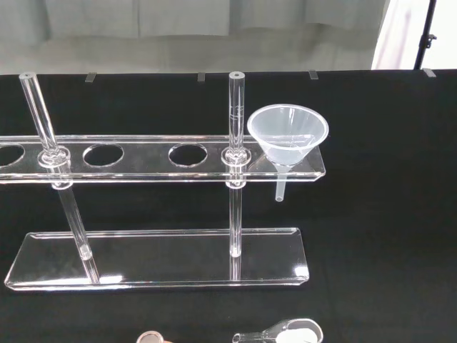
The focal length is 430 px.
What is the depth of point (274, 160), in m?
0.487
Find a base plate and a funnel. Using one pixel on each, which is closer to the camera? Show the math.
Base plate: at (146, 257), depth ≈ 62.1 cm
Funnel: at (288, 131), depth ≈ 51.7 cm
Depths: 51.7 < 62.1
Closer to the camera: funnel
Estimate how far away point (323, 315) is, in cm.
55.5
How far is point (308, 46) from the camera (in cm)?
118.8
